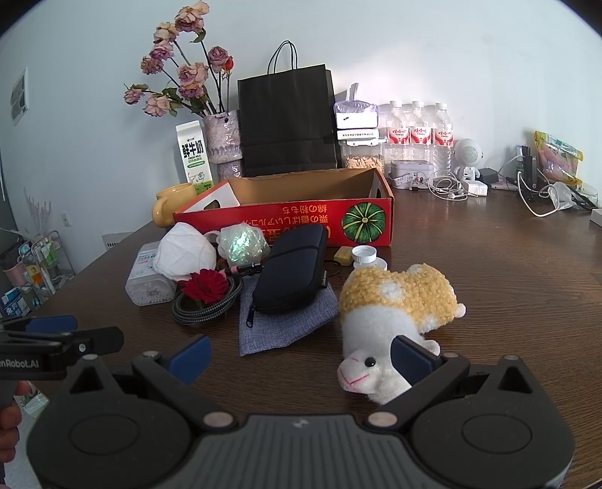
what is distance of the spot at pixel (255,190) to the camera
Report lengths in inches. 23 inches
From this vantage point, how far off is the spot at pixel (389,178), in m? 0.67 metres
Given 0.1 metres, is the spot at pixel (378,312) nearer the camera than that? No
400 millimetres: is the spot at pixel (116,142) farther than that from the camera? Yes
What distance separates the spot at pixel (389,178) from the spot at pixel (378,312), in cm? 58 centimetres
